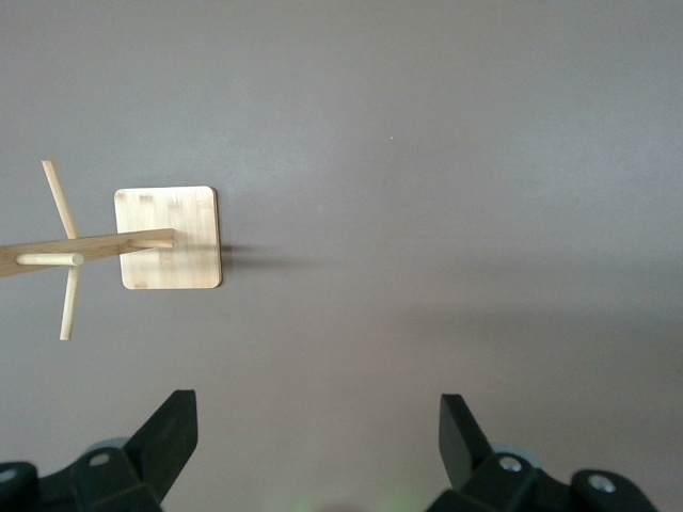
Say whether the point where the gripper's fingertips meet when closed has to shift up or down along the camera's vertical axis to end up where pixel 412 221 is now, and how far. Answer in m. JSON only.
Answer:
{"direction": "up", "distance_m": 0.122}

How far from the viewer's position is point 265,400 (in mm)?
682

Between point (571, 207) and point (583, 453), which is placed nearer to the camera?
point (571, 207)

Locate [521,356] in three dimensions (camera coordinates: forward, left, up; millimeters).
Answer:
(650, -278, -152)

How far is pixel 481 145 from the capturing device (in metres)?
0.616

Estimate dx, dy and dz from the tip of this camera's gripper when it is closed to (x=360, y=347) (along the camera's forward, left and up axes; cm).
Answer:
(49.8, -3.5, -7.6)

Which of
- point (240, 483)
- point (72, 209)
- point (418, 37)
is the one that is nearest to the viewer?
point (418, 37)

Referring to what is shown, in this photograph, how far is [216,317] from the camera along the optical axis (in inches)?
26.35

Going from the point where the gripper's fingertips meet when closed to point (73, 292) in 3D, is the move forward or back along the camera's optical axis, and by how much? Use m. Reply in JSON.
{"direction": "forward", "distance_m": 0.266}

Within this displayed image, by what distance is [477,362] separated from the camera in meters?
0.655

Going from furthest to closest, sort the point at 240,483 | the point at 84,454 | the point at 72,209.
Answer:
the point at 240,483
the point at 72,209
the point at 84,454

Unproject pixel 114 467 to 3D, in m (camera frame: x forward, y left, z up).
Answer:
(0.102, 0.057, -0.052)

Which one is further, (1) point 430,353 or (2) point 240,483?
(2) point 240,483

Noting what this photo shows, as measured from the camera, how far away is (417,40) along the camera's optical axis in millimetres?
603

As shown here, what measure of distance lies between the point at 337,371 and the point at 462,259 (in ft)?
0.875

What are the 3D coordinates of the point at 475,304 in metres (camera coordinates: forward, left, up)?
(0.644, -0.204, -0.069)

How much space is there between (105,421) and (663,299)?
928mm

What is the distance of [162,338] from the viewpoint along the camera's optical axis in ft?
2.228

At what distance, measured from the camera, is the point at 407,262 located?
0.643 metres

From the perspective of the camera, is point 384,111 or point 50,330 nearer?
point 384,111

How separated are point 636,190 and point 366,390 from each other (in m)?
0.513

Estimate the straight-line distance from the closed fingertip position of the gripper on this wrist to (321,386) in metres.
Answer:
0.530

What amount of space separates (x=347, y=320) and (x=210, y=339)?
226 millimetres

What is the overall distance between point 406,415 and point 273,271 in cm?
31.7

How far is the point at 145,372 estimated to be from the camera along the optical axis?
0.688 metres

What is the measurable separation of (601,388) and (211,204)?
26.66 inches

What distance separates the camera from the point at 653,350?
638 mm
